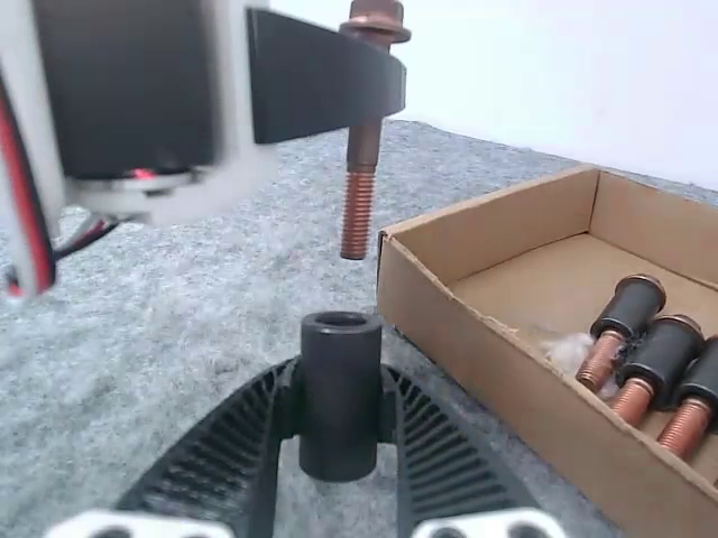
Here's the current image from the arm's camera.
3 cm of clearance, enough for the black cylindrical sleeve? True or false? true
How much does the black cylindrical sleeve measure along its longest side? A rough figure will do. ~4 cm
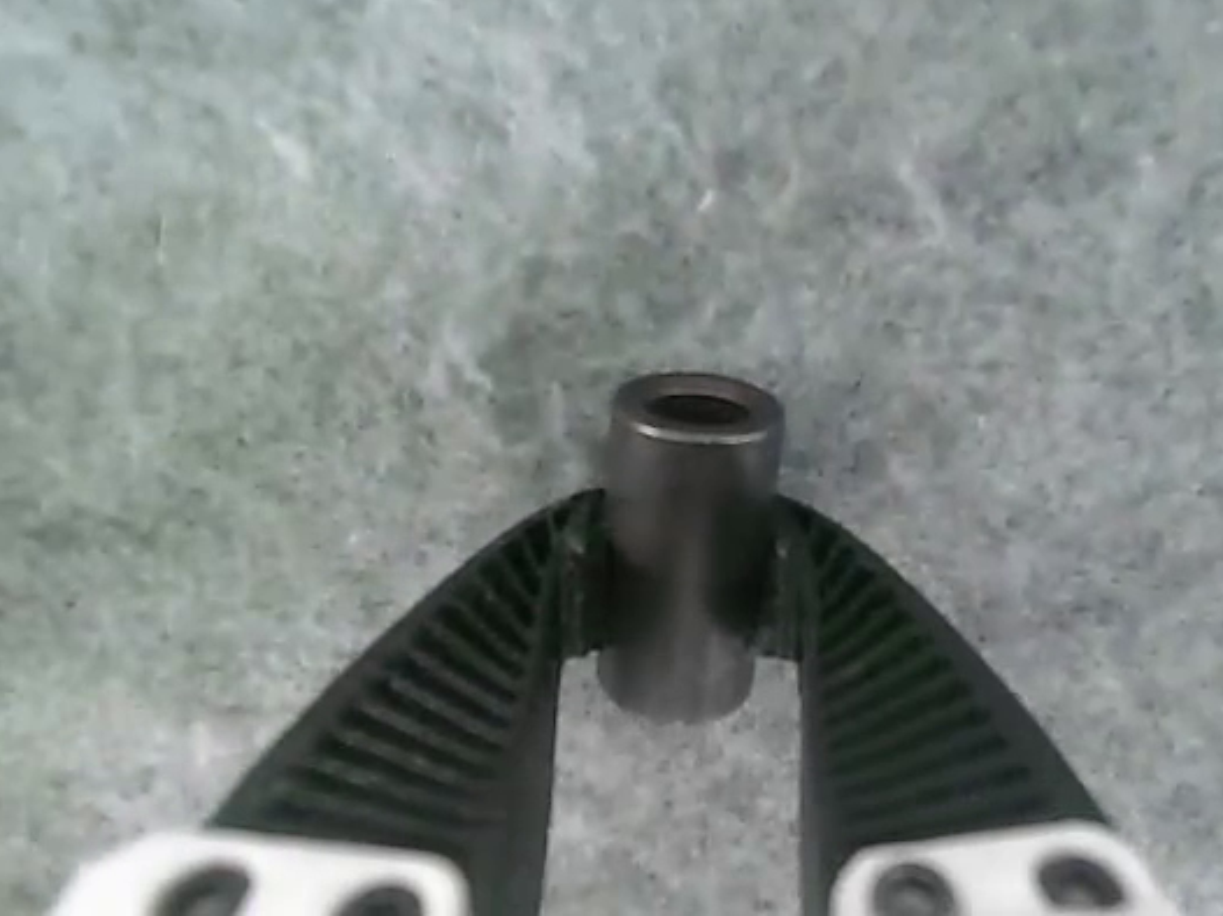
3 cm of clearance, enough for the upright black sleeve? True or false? true
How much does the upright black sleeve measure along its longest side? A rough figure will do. ~4 cm
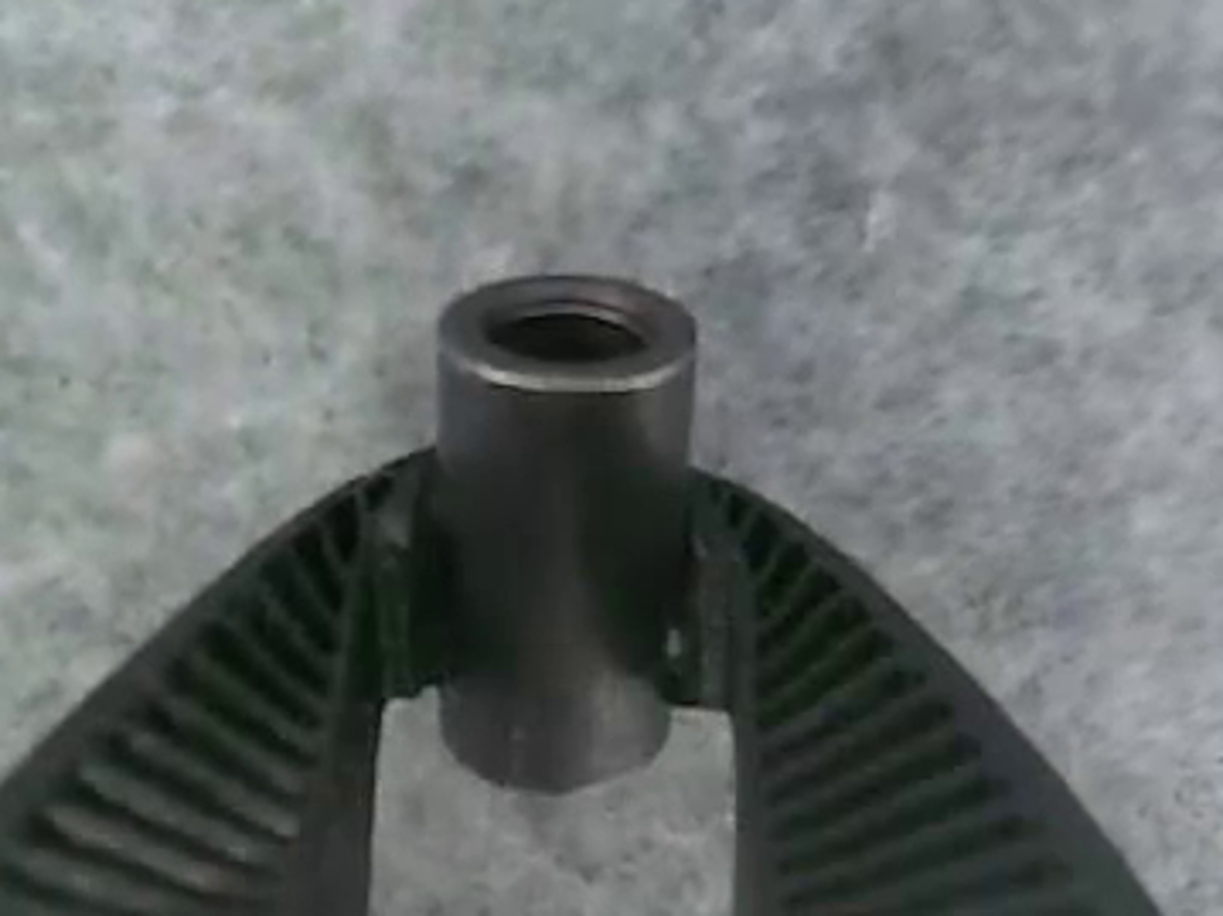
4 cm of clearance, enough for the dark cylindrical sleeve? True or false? true
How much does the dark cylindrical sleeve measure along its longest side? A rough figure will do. ~4 cm
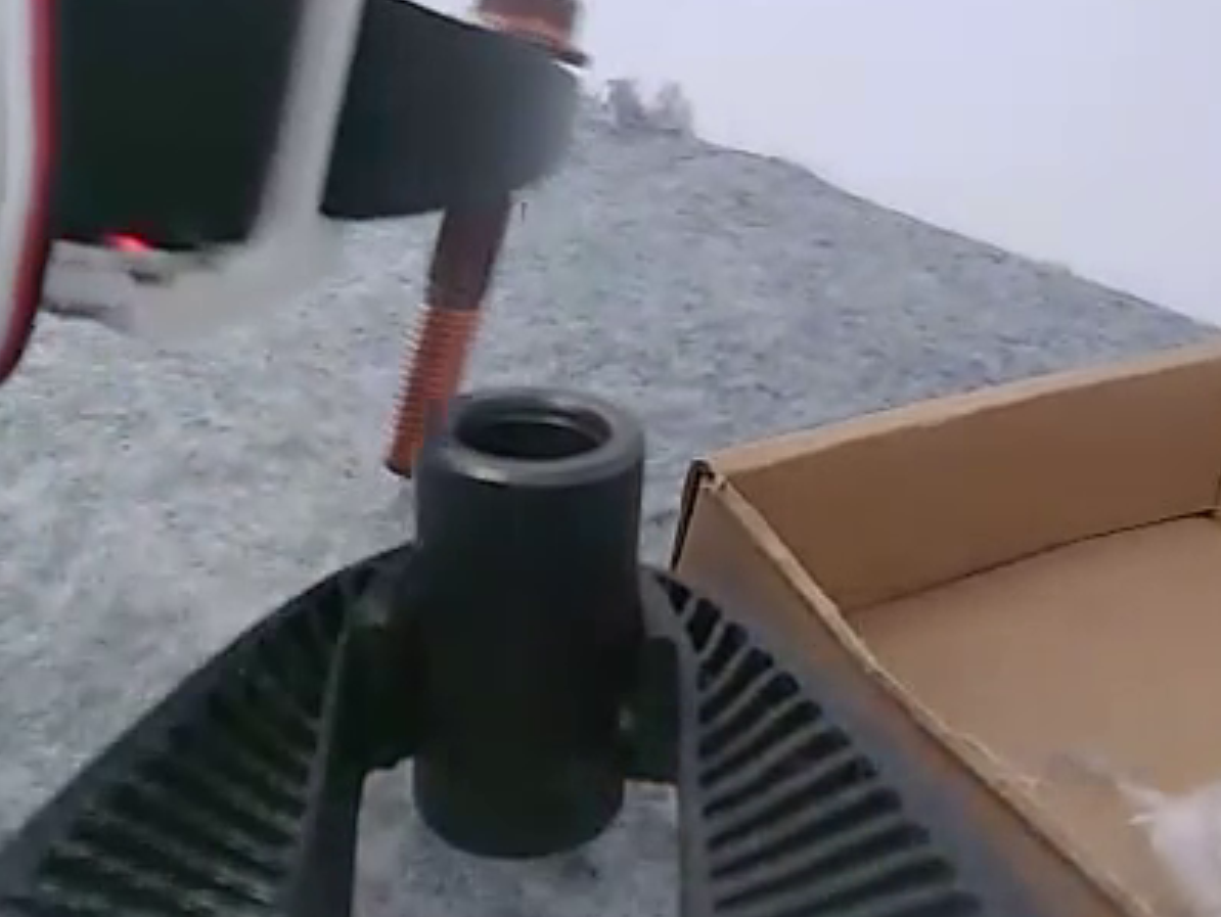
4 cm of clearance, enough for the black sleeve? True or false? true
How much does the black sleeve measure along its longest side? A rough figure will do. ~4 cm
